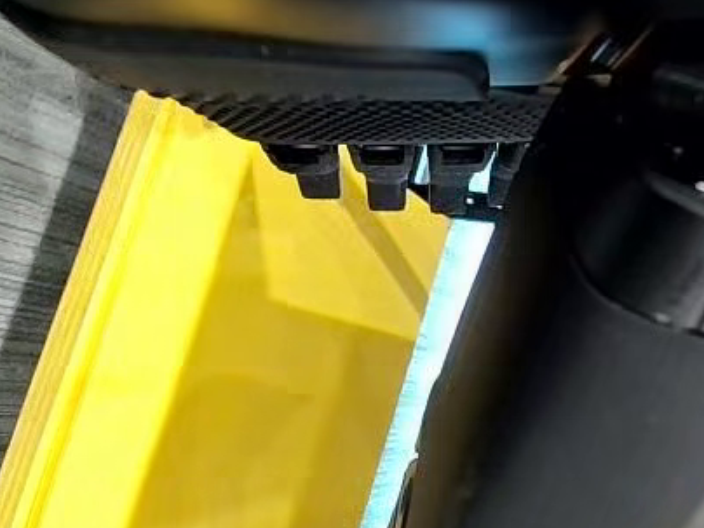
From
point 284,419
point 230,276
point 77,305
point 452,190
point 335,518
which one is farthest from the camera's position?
point 335,518

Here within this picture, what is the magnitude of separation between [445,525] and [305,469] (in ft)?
1.837

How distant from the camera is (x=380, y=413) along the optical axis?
678mm

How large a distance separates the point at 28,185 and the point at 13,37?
0.129 m

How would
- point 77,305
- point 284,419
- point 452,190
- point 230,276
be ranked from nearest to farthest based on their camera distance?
point 452,190 < point 77,305 < point 230,276 < point 284,419

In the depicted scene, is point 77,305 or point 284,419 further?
point 284,419

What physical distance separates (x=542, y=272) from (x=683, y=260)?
0.015 metres

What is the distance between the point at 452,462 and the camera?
0.077 meters

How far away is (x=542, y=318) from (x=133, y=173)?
40.9 cm

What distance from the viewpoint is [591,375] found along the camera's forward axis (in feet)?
0.191

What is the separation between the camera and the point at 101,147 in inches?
21.78

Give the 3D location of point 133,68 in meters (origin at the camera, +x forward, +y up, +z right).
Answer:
(0.067, 0.024, -0.026)

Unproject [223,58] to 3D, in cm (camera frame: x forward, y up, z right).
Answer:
(6.3, 2.4, -1.5)

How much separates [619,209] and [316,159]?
0.353ft

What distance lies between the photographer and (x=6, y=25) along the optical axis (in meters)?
0.484

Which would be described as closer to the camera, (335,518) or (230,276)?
(230,276)

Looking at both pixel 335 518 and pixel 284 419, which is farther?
pixel 335 518

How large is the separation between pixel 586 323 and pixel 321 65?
0.043m

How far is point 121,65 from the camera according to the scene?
0.217 ft

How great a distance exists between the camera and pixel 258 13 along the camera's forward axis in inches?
2.17

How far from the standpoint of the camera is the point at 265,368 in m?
0.531

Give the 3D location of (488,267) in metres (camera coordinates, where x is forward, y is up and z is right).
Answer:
(0.068, 0.000, 0.018)

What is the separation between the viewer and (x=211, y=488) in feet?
1.712
